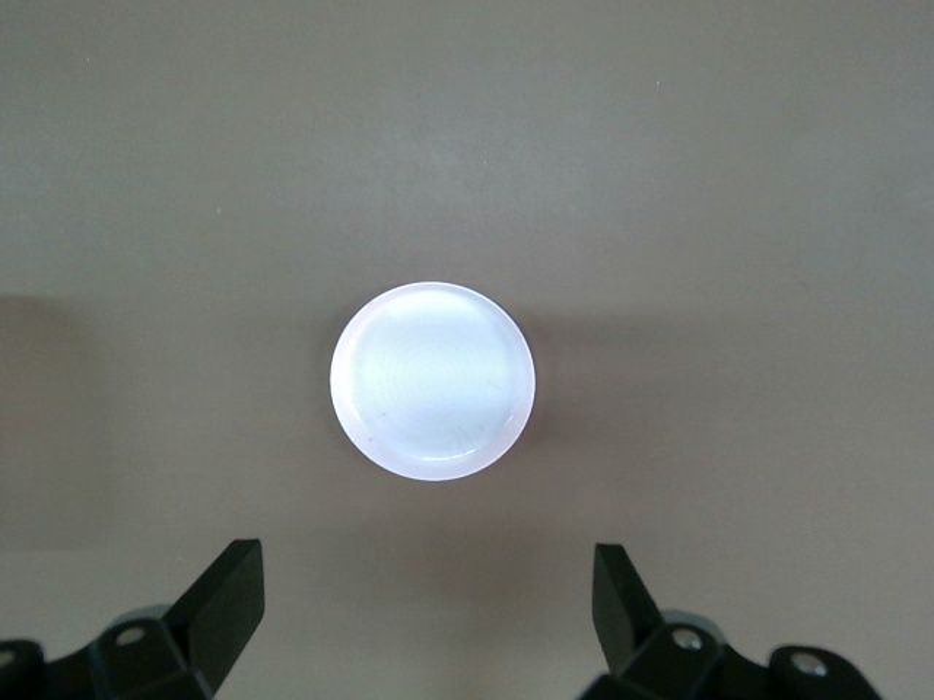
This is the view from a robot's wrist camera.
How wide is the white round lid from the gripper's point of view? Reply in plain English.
The span of the white round lid from edge to edge is 18.7 cm.
